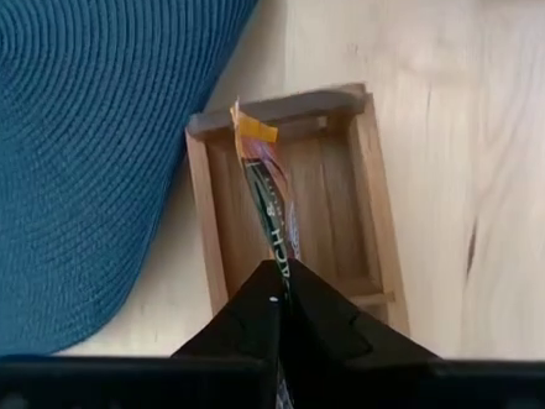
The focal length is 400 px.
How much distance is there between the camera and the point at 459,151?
0.206 meters

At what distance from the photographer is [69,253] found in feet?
0.711

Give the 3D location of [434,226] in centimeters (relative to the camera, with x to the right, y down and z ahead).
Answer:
(8.0, 1.1, 20.5)

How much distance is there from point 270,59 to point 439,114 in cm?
9.1

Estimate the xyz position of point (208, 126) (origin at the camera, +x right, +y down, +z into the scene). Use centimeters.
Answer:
(-2.7, -3.2, 16.4)

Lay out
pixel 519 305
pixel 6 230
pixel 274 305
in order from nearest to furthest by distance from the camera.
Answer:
pixel 274 305
pixel 519 305
pixel 6 230

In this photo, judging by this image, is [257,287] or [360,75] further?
[360,75]

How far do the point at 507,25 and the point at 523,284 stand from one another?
0.127 metres

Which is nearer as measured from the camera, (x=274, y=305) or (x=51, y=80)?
(x=274, y=305)

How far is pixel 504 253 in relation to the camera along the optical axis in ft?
0.662

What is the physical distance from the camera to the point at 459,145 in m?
0.206

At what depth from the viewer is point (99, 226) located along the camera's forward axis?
21.6 centimetres

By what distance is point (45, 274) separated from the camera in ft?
0.714

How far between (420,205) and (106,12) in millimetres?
200

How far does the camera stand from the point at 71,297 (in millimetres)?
215

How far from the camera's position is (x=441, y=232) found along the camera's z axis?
0.205 metres

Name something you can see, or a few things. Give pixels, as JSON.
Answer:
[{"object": "wooden box", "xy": [370, 194]}]

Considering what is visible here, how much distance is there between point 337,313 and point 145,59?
0.635 feet
